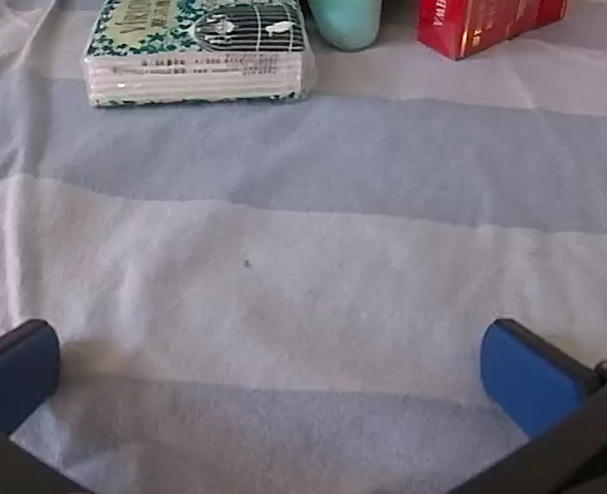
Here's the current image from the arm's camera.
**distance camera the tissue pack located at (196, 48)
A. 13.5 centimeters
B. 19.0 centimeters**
B

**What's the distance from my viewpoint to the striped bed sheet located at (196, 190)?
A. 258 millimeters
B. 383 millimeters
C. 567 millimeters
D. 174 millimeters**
D

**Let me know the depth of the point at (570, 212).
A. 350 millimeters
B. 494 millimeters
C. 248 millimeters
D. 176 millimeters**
D

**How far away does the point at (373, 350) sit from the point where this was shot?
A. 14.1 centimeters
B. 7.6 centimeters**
A

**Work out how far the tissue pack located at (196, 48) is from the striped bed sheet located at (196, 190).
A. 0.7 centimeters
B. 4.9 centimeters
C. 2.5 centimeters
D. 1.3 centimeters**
B

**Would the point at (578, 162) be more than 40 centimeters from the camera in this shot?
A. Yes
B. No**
B

